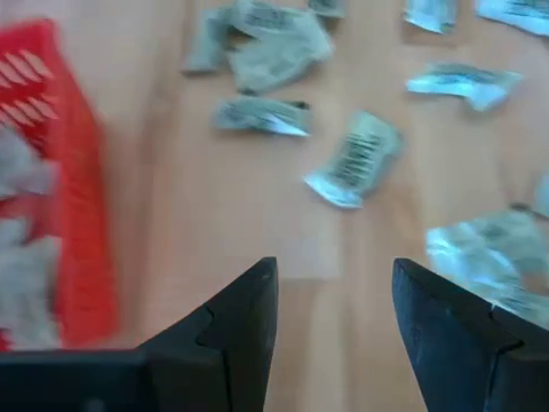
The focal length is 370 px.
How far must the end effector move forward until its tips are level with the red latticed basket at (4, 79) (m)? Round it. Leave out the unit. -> 0.09
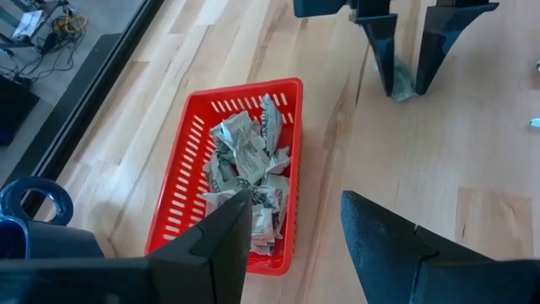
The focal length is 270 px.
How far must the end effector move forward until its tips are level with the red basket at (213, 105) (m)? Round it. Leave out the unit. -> 0.17
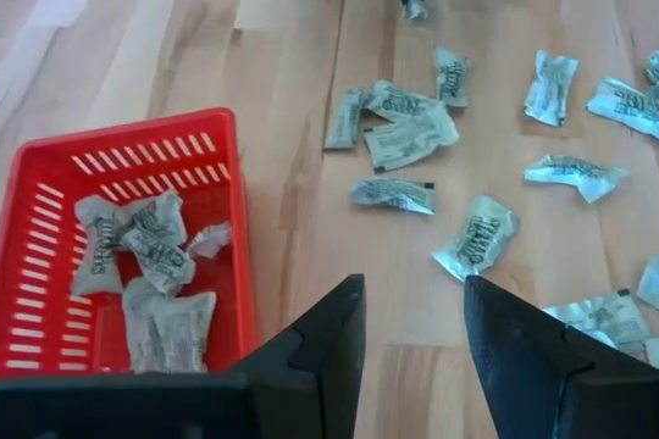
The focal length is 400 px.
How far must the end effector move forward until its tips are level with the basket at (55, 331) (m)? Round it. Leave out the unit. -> 0.07
